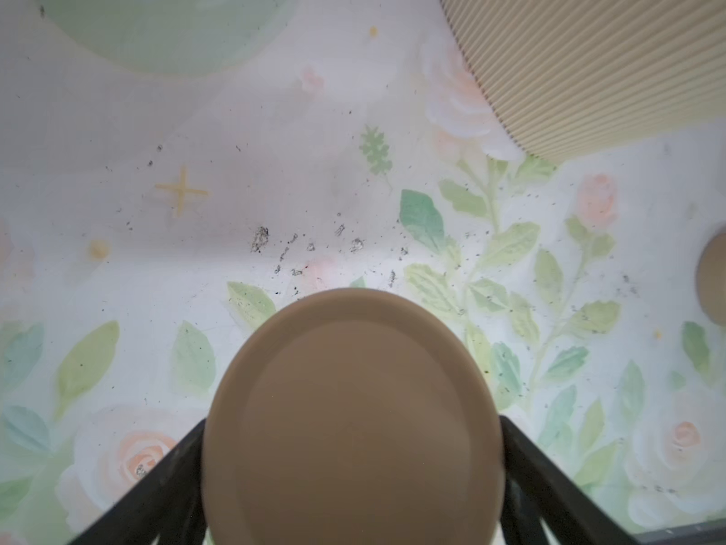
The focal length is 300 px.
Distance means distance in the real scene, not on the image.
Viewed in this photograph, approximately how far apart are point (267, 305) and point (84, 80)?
0.178m

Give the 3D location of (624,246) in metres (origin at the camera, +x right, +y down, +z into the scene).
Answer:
(0.230, -0.021, 0.272)

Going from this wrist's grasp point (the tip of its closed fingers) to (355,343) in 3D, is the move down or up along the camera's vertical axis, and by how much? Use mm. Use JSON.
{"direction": "up", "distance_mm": 30}

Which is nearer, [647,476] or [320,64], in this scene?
[320,64]

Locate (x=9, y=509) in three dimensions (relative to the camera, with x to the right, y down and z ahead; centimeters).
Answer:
(-21.3, 13.4, 18.4)

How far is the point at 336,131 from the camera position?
0.220 m

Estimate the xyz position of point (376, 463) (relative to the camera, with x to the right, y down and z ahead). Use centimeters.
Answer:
(0.3, 4.5, 7.8)

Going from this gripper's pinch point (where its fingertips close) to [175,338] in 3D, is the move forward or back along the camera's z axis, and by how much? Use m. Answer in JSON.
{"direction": "forward", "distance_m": 0.103}

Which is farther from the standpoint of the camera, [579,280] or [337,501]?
[579,280]

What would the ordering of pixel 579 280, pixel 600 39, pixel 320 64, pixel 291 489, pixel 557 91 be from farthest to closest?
pixel 579 280 → pixel 320 64 → pixel 557 91 → pixel 600 39 → pixel 291 489

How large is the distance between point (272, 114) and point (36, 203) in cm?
15.6

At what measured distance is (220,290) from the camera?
205mm

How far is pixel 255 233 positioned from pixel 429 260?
0.424 feet

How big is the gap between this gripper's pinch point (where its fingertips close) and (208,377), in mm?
149

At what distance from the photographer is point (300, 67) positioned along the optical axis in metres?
0.215

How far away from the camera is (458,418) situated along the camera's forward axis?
0.263 feet

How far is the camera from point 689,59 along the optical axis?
0.134 metres

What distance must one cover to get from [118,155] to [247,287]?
114 millimetres

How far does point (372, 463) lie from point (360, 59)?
0.241 m

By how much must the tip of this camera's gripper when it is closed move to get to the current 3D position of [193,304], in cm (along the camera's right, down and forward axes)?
(-11.1, -2.8, 10.5)

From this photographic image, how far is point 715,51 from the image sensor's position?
0.417 ft

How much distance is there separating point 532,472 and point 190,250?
20.8 centimetres

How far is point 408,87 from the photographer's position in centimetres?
23.0

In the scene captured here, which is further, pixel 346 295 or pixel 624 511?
pixel 624 511

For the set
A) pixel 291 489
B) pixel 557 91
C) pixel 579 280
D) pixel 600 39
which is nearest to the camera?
pixel 291 489

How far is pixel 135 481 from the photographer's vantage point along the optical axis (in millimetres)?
197

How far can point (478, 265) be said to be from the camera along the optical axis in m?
0.244
